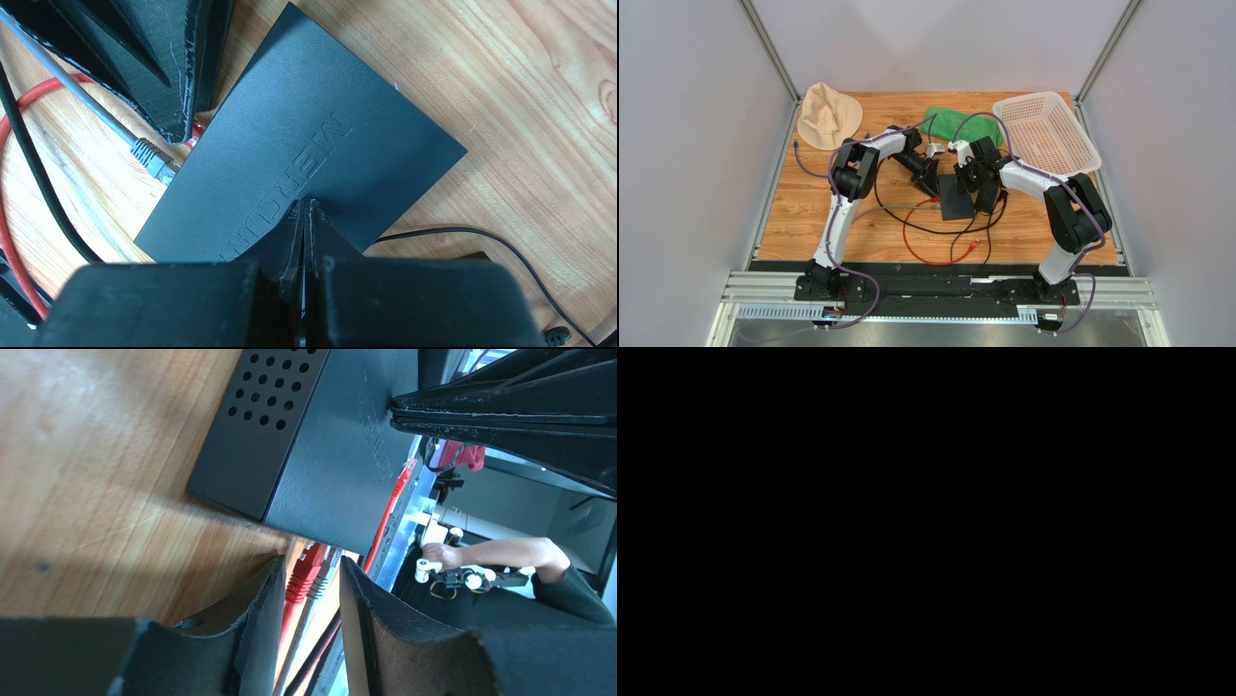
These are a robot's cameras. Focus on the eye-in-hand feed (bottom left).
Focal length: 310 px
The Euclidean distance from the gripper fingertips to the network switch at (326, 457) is 3 inches.
